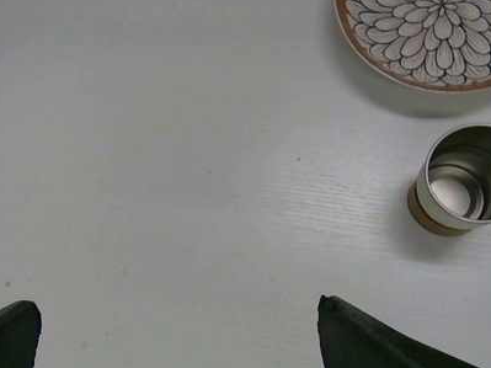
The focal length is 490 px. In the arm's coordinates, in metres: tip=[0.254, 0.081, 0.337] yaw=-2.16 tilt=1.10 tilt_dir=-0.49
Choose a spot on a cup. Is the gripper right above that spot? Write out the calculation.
Cup: pixel (478, 180)
Going straight down, the gripper lands at: (258, 338)
Offset right in the picture: about 0.198 m
Offset up in the picture: about 0.131 m
Picture right, in the arm's axes = (cos(yaw), sin(yaw)) = (cos(-2.16), sin(-2.16)) = (-0.556, -0.831)
Picture up, in the arm's axes = (-sin(yaw), cos(yaw)) = (0.831, -0.556)
Move = offset right * picture right + offset up * picture up = 0.198 * (-0.556, -0.831) + 0.131 * (0.831, -0.556) = (-0.001, -0.237) m
Target = tip + move = (0.254, 0.081) + (-0.001, -0.237) = (0.253, -0.156) m
Length of the move = sqrt((-0.001)^2 + (-0.237)^2) = 0.237 m
Lined up (within 0.02 m)? 0.237 >= 0.02, so no
